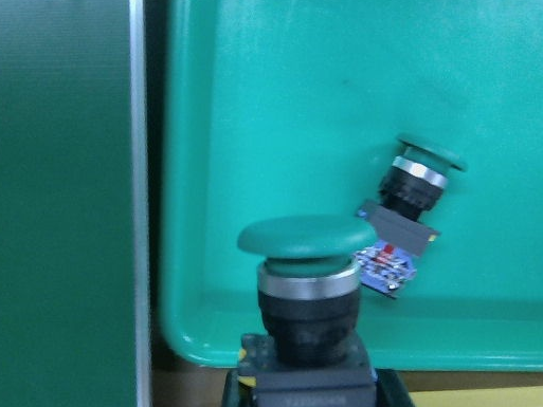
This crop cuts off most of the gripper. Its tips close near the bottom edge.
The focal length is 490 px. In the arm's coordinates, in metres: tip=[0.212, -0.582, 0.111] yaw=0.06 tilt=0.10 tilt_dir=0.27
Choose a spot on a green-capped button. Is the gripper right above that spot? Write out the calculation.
Green-capped button: at (309, 245)
Going straight down, the gripper lands at: (311, 399)
Offset right in the image ≈ -0.003 m
Offset up in the image ≈ 0.053 m
Image right, in the arm's axes = (cos(yaw), sin(yaw)) = (cos(0.06), sin(0.06)) = (0.998, 0.060)
Image up, in the arm's axes = (-sin(yaw), cos(yaw)) = (-0.060, 0.998)
Move = offset right · image right + offset up · image up = -0.003 · (0.998, 0.060) + 0.053 · (-0.060, 0.998) = (-0.006, 0.053) m
Goal = tip + move = (0.212, -0.582) + (-0.006, 0.053) = (0.206, -0.529) m
Length of the move = √((-0.006)² + 0.053²) = 0.053 m
Lined up (within 0.02 m)? 0.053 ≥ 0.02, so no
